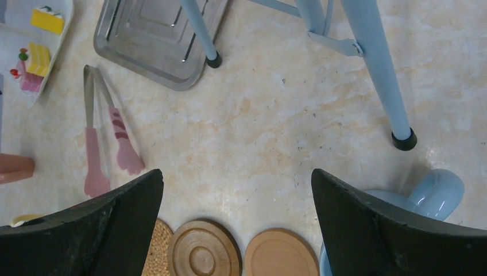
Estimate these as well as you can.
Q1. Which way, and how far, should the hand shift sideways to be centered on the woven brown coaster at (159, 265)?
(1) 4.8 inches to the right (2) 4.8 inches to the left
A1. 2

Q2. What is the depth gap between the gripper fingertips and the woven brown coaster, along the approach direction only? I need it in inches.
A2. 0.5 inches

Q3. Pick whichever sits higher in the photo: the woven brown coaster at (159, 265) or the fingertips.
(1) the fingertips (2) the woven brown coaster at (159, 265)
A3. 1

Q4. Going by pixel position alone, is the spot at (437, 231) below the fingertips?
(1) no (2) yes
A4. 2

